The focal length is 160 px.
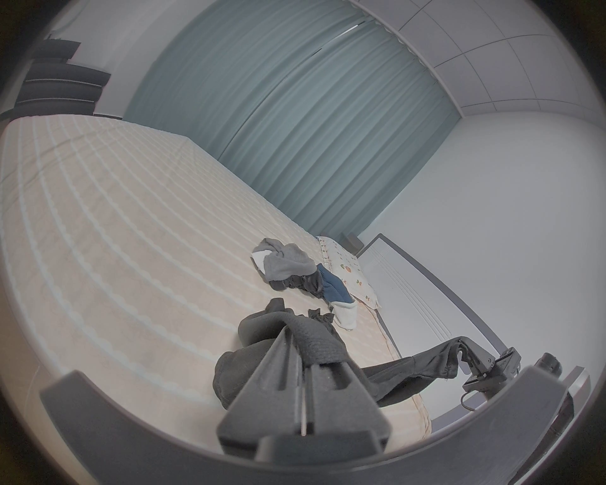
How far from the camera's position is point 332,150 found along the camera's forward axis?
4.803 ft

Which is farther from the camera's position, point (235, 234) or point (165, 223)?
point (235, 234)

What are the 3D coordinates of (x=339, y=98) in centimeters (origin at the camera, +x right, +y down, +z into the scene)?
(35.7, -139.1, 124.9)

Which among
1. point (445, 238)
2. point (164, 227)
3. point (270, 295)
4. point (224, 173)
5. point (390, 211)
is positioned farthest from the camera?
point (390, 211)

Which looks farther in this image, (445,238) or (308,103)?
(308,103)

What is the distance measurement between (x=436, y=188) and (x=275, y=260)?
5.188 feet

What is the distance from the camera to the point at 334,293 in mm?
644

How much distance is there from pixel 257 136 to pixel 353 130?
0.93 metres

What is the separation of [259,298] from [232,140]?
1576 mm

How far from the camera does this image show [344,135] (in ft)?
4.61

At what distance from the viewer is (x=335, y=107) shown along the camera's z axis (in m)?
1.29

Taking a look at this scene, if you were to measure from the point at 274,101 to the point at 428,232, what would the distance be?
1.75m

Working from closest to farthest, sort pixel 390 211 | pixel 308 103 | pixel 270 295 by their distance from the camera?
1. pixel 270 295
2. pixel 308 103
3. pixel 390 211

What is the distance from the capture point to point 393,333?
0.80 m

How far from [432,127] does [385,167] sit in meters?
0.86

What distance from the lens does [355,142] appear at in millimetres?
1436

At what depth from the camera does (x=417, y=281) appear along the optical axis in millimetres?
886

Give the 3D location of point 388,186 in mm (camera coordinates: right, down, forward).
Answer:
(955, -617, 1638)

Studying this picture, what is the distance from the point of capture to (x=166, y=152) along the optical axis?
63.3cm

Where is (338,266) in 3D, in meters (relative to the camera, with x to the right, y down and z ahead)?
(0.221, 0.148, 0.983)

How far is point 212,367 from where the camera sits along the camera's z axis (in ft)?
0.70

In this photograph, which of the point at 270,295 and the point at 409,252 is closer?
the point at 270,295

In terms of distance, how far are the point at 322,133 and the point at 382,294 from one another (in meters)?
1.50
